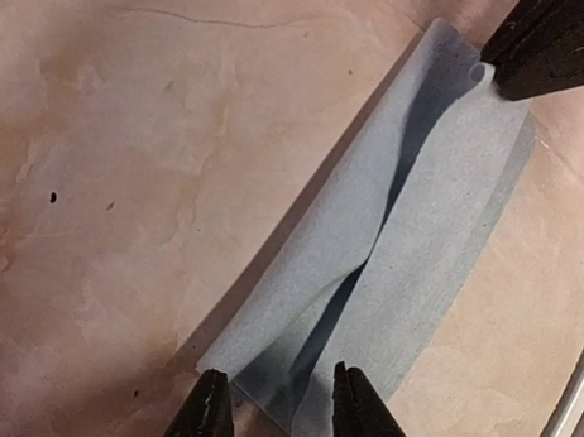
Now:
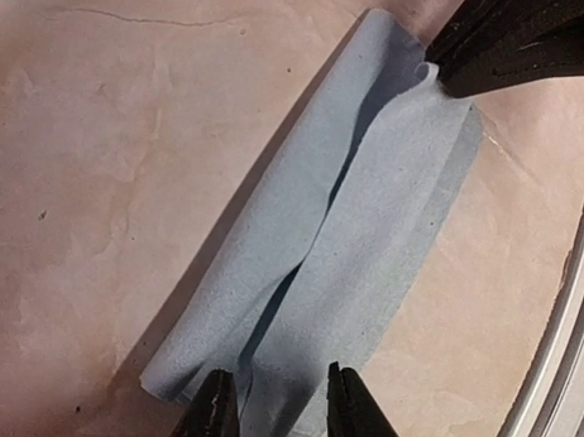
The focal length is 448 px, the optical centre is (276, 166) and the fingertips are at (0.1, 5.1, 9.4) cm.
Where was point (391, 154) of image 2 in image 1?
[449, 158]
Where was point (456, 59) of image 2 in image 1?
[513, 60]
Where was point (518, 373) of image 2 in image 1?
[563, 374]
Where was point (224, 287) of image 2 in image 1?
[286, 281]
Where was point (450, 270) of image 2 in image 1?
[501, 271]
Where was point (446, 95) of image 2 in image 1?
[502, 98]
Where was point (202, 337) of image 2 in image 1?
[260, 327]
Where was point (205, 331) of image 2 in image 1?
[263, 321]
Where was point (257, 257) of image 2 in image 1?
[320, 254]
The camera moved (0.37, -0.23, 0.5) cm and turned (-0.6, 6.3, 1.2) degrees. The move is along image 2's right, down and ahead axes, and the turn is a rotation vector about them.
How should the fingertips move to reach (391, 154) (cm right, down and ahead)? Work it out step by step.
Same point in image 1: (449, 158)
Lens distortion: small
With the camera's turn undone = (449, 158) rotated by (0.6, -6.3, -1.2) degrees = (394, 151)
Disparity in x = 394 - 391 = 3 px, too small to triangulate
Depth ≈ 12.8 cm
Right of the camera = (x - centre x) * depth / focal length = (391 - 276) * 12.8 / 448 = 3.3 cm
Down from the camera = (y - centre y) * depth / focal length = (154 - 166) * 12.8 / 448 = -0.3 cm
From the fingertips = (right, down, depth) - fingertips = (3.3, -0.3, 12.8) - (0.1, 5.1, 9.4) = (3.2, -5.4, 3.4) cm
If I closed now, would that point be between the fingertips? no
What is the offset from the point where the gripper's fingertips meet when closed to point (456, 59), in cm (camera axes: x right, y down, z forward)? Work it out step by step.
Same point in image 1: (513, 60)
Lens distortion: too large to triangulate
Depth ≈ 11.4 cm
Right of the camera ≈ 5.0 cm
Down from the camera ≈ -2.9 cm
From the fingertips = (right, down, depth) - fingertips = (5.0, -2.9, 11.4) - (0.1, 5.1, 9.4) = (4.9, -8.0, 2.0) cm
If I closed now, would that point be between the fingertips? no
